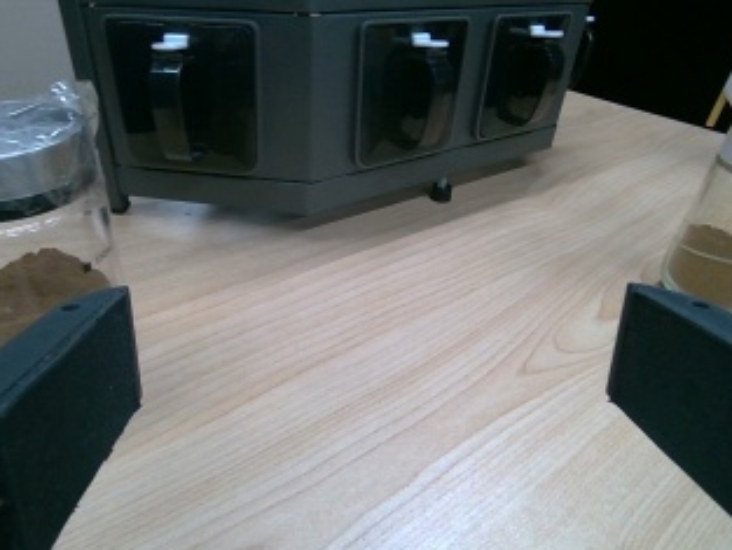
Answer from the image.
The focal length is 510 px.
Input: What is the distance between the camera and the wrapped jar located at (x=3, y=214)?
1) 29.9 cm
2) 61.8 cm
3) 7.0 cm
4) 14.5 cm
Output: 4
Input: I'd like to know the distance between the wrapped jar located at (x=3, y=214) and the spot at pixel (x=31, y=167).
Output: 1.7 cm
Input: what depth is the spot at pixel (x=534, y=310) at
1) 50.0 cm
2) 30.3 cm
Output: 2
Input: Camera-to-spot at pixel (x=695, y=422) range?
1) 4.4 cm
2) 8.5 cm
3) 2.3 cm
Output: 2
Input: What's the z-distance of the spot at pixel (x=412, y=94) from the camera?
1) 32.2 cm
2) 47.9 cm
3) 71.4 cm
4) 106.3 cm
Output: 1
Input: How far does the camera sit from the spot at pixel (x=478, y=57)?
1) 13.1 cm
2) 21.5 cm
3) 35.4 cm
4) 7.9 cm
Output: 3
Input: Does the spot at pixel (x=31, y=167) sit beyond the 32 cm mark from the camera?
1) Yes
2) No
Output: 2
